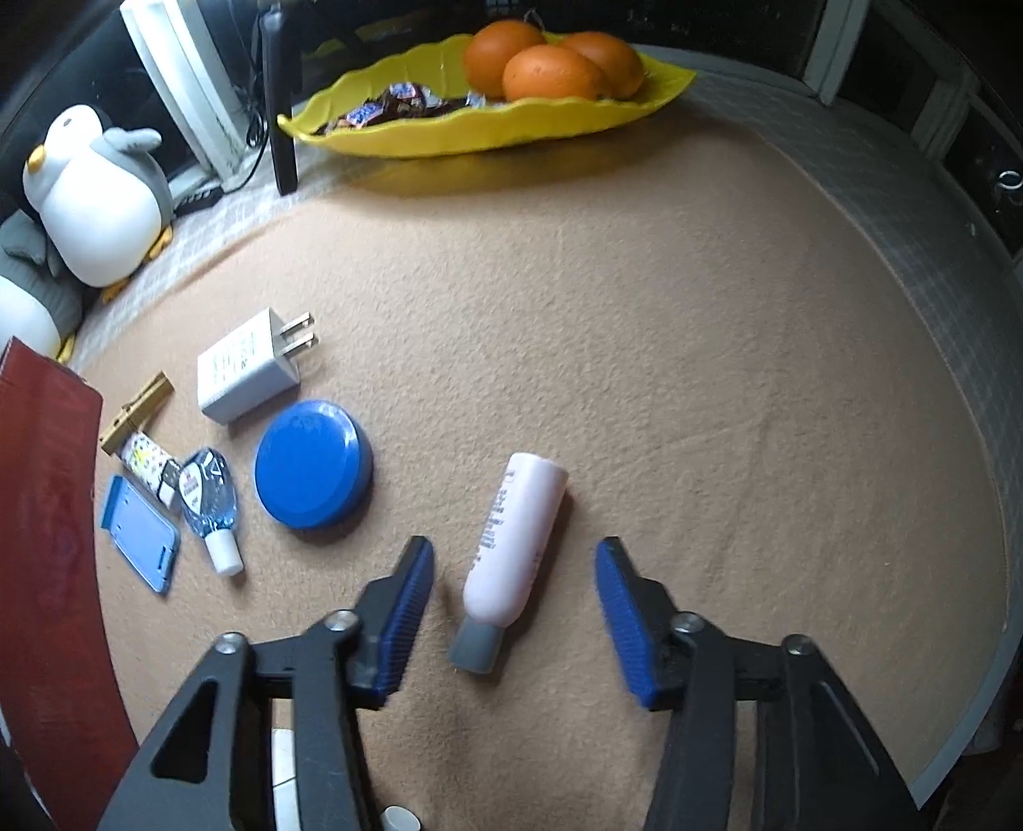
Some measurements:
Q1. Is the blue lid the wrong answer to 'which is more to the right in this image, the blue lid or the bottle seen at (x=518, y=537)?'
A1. Yes

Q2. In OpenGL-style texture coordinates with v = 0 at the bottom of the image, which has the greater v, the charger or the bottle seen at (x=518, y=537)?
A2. The charger

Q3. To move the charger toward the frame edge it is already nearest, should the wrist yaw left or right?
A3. Right

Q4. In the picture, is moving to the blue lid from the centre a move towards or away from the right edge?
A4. Away from

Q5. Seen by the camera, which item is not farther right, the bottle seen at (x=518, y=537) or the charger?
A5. The charger

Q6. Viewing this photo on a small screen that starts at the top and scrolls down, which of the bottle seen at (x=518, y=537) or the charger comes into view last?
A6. The bottle

